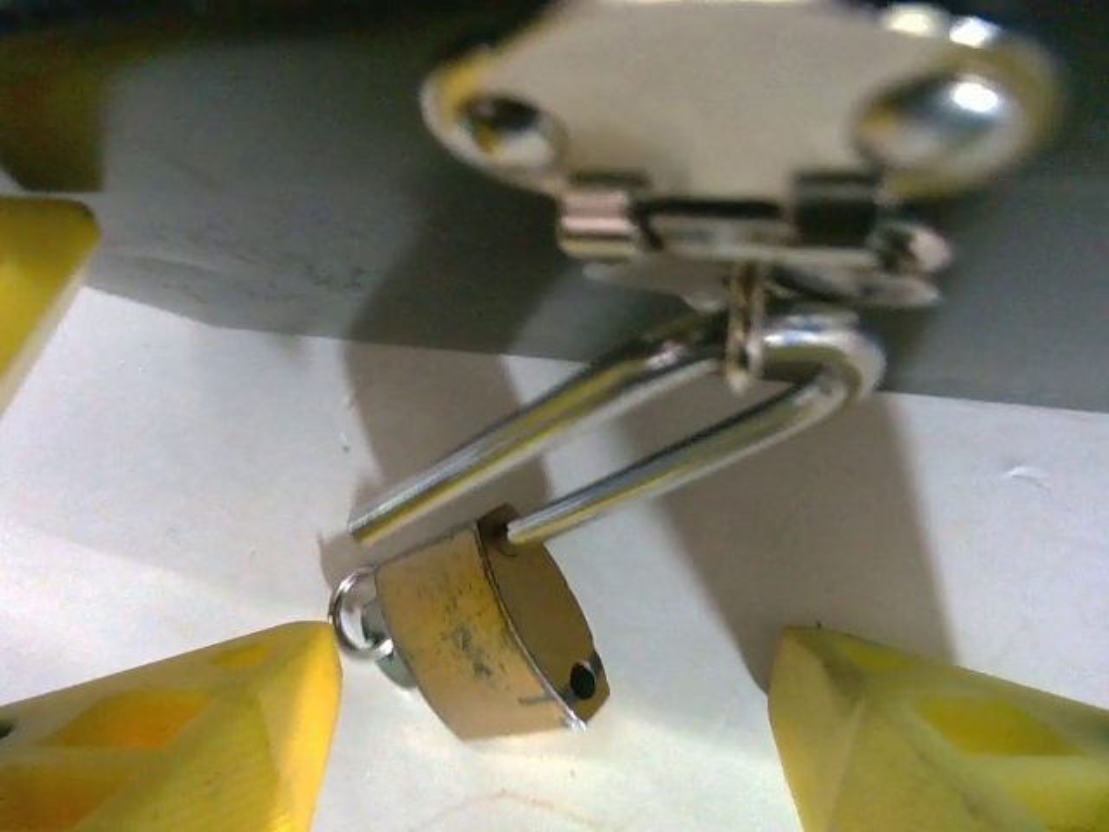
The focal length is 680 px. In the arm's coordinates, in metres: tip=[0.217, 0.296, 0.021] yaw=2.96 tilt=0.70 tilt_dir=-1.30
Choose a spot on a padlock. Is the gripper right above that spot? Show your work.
Padlock: pixel (486, 633)
Spot straight below the gripper: (560, 659)
Error right in the picture ≈ -0.006 m
Error up in the picture ≈ 0.005 m
Picture right, in the arm's axes = (cos(yaw), sin(yaw)) = (cos(2.96), sin(2.96)) = (-0.984, 0.181)
Picture up, in the arm's axes = (-sin(yaw), cos(yaw)) = (-0.181, -0.984)
Move = error right × picture right + error up × picture up = -0.006 × (-0.984, 0.181) + 0.005 × (-0.181, -0.984) = (0.005, -0.006) m
New position = tip + move = (0.217, 0.296) + (0.005, -0.006) = (0.222, 0.290) m
Length of the move = √(0.005² + (-0.006)²) = 0.008 m
Lined up (within 0.02 m)? 0.008 < 0.02, so yes
